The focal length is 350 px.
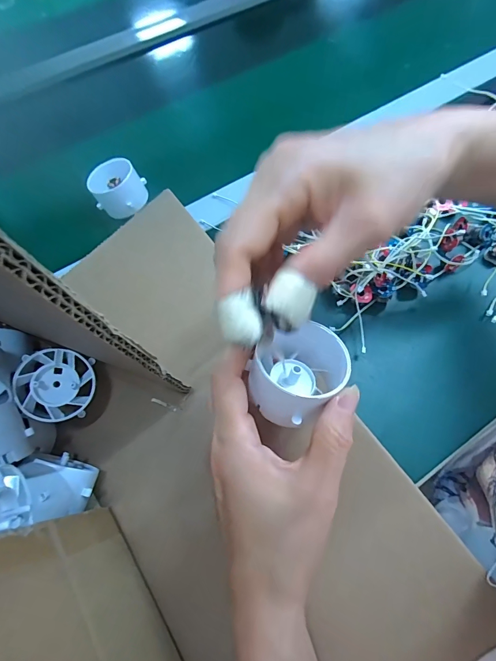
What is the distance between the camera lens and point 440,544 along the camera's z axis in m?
0.20

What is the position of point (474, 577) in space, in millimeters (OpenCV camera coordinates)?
(122, 133, 188)

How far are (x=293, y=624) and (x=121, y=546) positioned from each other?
13.2 centimetres

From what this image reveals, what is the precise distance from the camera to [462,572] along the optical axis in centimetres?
19.0

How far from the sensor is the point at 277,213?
5.13 inches

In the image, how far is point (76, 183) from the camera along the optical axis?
0.68 metres

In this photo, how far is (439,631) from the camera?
188 millimetres

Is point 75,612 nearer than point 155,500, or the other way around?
point 75,612

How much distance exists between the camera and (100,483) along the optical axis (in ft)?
0.85

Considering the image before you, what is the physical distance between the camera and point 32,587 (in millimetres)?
140

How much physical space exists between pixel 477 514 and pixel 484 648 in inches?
2.76

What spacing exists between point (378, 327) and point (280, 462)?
7.97 inches

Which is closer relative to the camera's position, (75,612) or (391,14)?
(75,612)

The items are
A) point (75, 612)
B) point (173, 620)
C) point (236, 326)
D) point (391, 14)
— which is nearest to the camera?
point (236, 326)

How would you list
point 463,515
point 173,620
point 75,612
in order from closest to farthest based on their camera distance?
point 75,612 → point 173,620 → point 463,515

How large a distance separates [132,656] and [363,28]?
1.07 meters

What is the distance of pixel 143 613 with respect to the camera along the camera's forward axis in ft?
0.70

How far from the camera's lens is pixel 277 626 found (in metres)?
0.15

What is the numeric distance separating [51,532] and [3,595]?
49mm

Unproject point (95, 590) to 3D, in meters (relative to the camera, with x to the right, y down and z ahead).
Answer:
(-0.079, 0.134, 0.180)

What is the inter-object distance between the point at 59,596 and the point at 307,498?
0.12m

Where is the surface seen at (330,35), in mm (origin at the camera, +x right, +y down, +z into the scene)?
(179, -643, 761)

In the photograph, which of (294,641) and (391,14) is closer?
(294,641)
